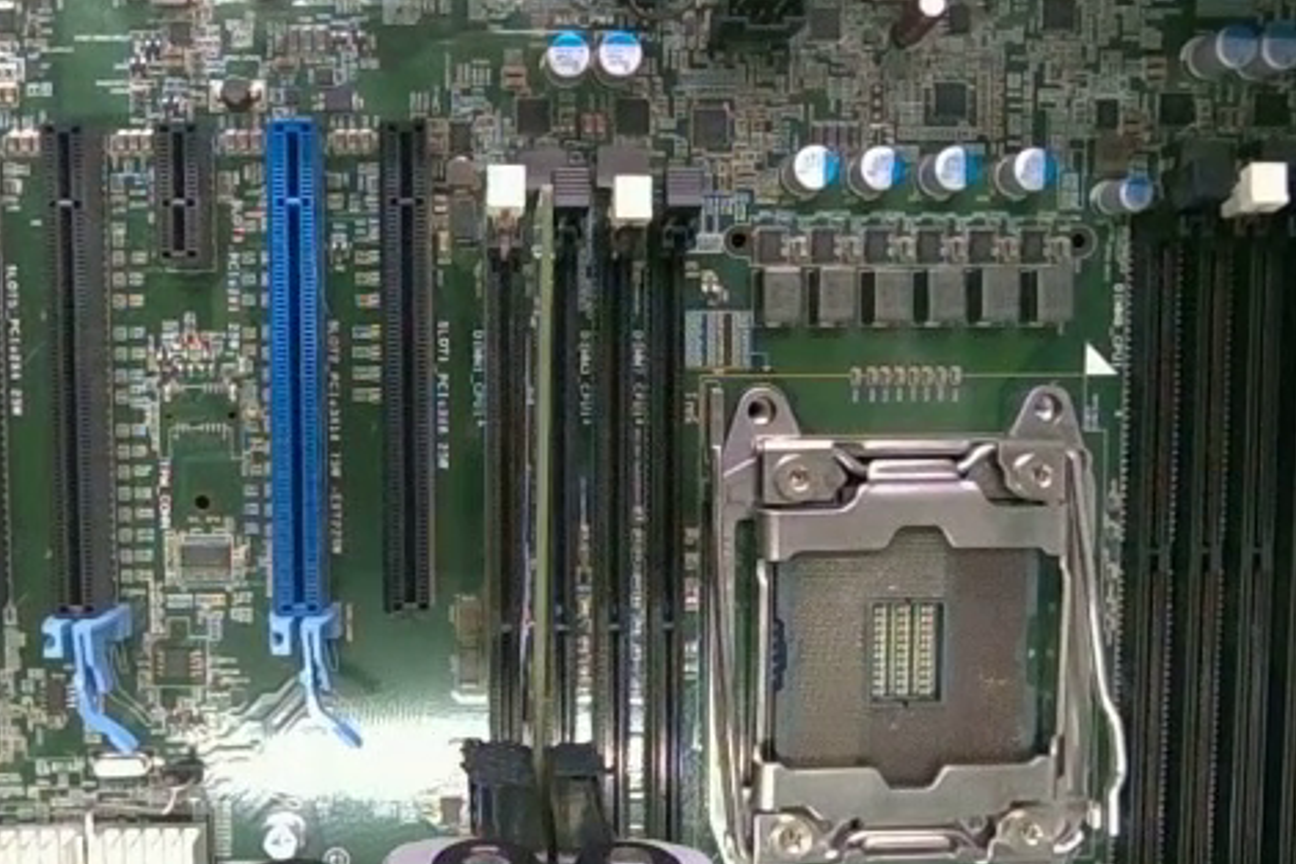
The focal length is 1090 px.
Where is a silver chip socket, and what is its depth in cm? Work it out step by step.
Location: (906, 636)
Opposite edges: (916, 438), (916, 862)
Size in the image = 862 − 438 = 424 px
Real size ≈ 8.3 cm
Depth = focal length × real size / size in the image = 1090 × 8.3 / 424 = 21.3 cm
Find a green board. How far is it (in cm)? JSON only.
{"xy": [204, 510], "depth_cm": 20.8}
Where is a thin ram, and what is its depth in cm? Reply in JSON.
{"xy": [543, 537], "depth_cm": 20.3}
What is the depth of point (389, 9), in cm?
20.3
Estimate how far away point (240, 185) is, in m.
0.20
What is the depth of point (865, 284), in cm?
20.6
